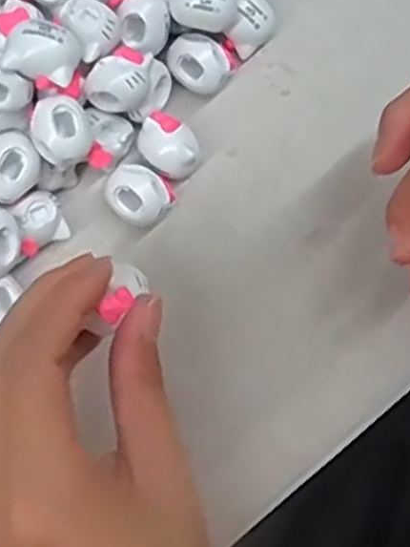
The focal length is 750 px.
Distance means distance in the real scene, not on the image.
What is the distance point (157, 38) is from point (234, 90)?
4.1 centimetres

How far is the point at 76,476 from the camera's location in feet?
0.66

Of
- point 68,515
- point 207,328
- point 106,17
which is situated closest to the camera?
point 68,515

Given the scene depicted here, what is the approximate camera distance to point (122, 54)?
26.9cm

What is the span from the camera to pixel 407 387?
11.58 inches

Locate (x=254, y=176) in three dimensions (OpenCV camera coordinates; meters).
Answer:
(0.020, -0.039, 0.301)

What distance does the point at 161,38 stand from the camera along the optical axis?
0.28 m

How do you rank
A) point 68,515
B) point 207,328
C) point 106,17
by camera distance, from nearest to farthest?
point 68,515, point 106,17, point 207,328

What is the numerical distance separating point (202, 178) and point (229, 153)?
0.01 meters

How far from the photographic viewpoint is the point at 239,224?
29.7cm

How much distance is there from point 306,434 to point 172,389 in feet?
0.17

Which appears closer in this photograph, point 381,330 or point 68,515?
point 68,515

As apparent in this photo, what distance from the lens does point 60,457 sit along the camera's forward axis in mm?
199

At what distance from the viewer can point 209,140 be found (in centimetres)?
30.2

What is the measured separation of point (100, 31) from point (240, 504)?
17.6 cm

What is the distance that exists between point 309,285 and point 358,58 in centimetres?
9.5

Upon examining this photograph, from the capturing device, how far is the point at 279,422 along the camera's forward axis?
28.7cm

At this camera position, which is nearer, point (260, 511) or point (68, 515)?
point (68, 515)

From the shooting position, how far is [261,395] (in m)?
0.29

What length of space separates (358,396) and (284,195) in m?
0.08

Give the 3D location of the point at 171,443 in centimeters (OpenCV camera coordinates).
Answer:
(-1.0, 4.9, 22.7)

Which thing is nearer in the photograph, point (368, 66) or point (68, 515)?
point (68, 515)

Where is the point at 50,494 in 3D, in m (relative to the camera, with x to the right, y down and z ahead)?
(-0.040, 0.056, 0.198)
